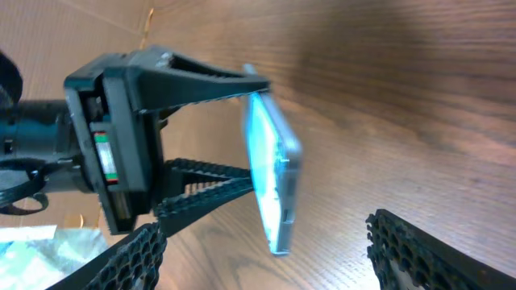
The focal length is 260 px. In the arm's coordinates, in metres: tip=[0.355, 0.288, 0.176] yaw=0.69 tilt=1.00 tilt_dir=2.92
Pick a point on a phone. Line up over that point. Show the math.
Phone: pixel (275, 150)
Where the gripper would land: (405, 232)
Offset right in the image ≈ -0.002 m
Offset up in the image ≈ 0.037 m
Image right, in the arm's axes = (cos(yaw), sin(yaw)) = (cos(0.69), sin(0.69)) = (0.771, 0.637)
Image up, in the arm's axes = (-sin(yaw), cos(yaw)) = (-0.637, 0.771)
Move = offset right · image right + offset up · image up = -0.002 · (0.771, 0.637) + 0.037 · (-0.637, 0.771) = (-0.025, 0.027) m
New position = tip + move = (0.355, 0.288) + (-0.025, 0.027) = (0.330, 0.315) m
Length of the move = √((-0.025)² + 0.027²) = 0.037 m
Lined up before the move (within 0.02 m)? 0.037 ≥ 0.02, so no
